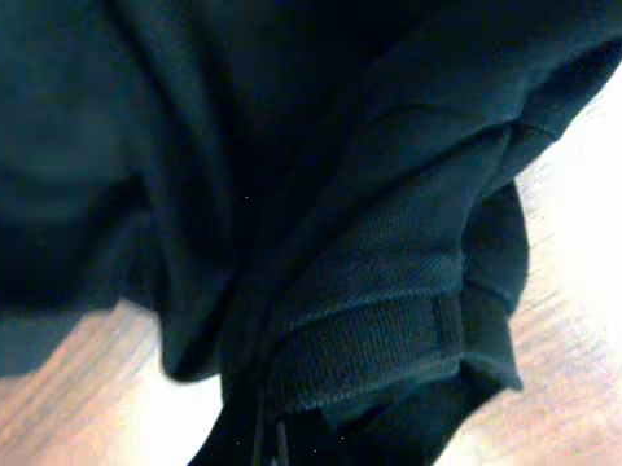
The range from the camera to the spot at <96, 131> is 5.5 in.
The range from the camera to the spot at <404, 263> is 3.7 in.
The range from the camera to the spot at <86, 364> is 7.4 in.
The range from the camera to the spot at <84, 294> is 6.3 in.
